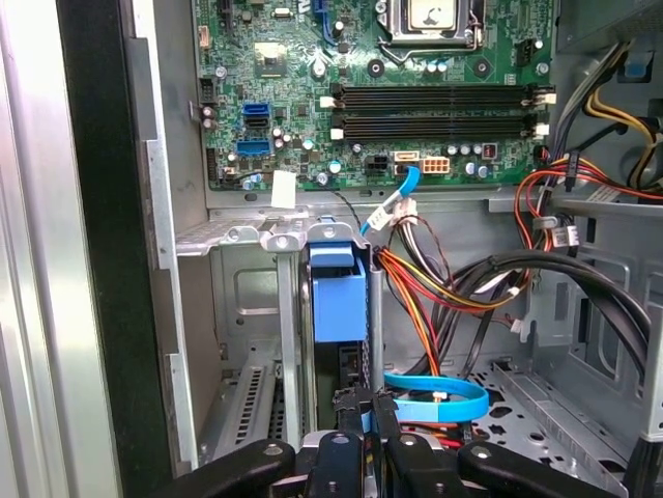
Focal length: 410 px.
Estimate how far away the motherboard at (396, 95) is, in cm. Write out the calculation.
Actual size ≈ 24.2 cm
Opposite edges: (199, 95), (554, 95)
Apparent size = 554 - 199 = 355 px
Depth = focal length * actual size / apparent size = 410 * 24.2 / 355 = 27.9 cm
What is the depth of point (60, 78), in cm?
12.9
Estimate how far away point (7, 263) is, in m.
0.136
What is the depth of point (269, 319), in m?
0.325
